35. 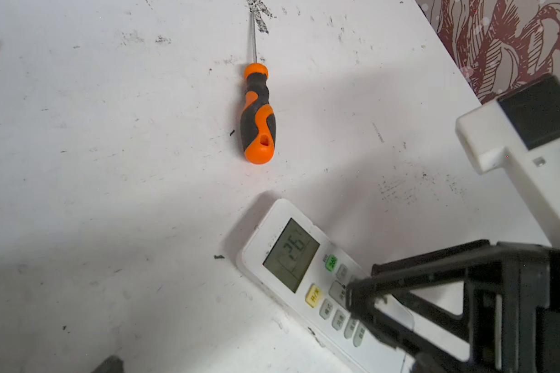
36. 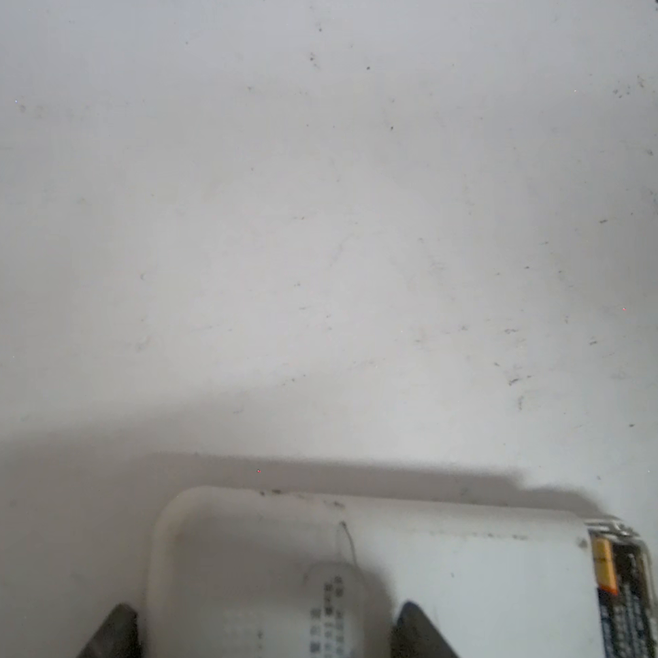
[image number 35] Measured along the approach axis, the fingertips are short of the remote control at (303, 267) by nine centimetres.
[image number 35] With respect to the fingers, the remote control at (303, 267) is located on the right.
